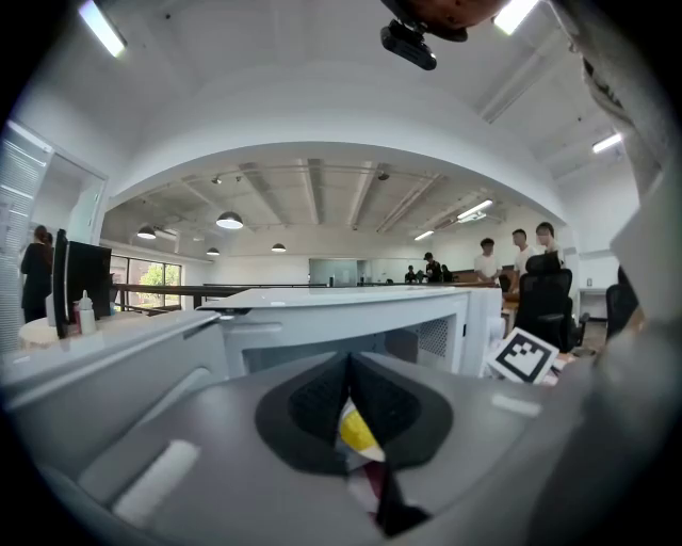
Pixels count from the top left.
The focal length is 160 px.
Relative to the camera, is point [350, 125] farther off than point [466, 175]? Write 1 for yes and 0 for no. 0
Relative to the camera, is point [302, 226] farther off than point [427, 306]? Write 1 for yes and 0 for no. 1
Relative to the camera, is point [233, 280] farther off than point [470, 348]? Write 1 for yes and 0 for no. 1
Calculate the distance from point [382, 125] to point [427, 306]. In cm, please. 170.2
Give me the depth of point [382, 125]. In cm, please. 113.5
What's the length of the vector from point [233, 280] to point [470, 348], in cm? 551.2
